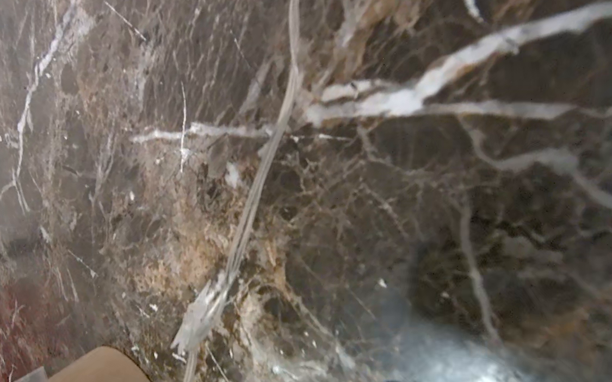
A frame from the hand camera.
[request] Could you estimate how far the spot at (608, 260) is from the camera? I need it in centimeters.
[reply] Maybe 9.4 cm.
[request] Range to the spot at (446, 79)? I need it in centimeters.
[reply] It's 9.9 cm away.
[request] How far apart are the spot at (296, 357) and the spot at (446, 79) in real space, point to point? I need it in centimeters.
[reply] It's about 10.4 cm.
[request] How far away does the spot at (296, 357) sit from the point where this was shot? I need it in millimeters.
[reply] That's 142 mm.
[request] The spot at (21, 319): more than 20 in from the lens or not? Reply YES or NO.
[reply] NO
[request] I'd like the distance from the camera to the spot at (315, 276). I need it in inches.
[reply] Around 5.1 in.
